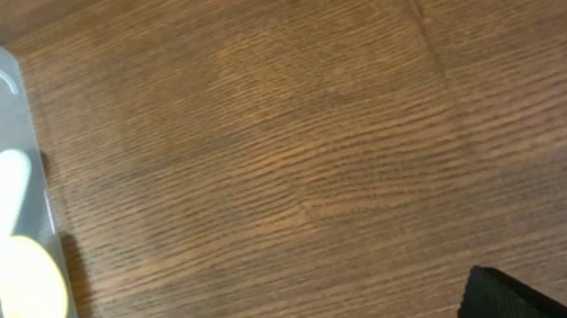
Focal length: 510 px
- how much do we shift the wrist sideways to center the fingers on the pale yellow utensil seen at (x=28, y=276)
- 8.7 centimeters to the left
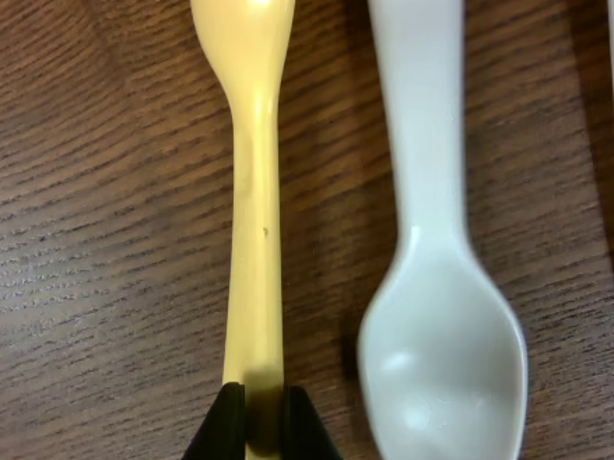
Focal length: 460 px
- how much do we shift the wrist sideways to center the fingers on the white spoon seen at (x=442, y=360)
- 4.0 centimeters to the right
